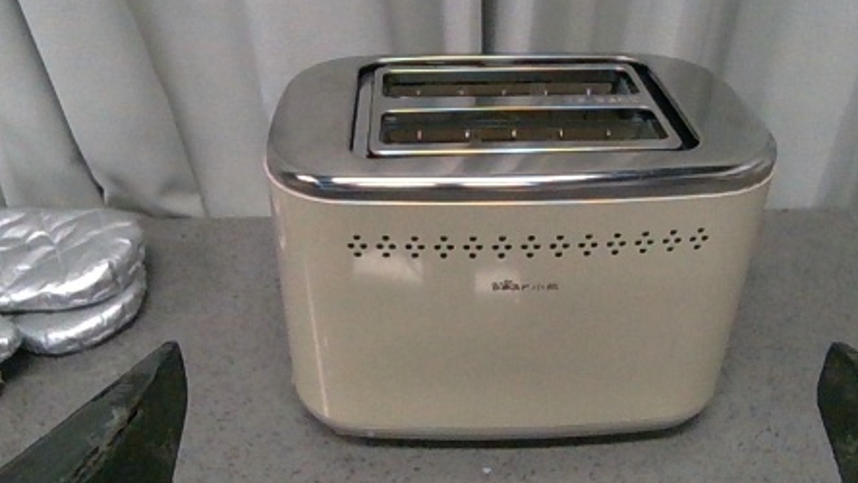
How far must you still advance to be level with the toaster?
Around 8.6 in.
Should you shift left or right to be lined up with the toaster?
Right.
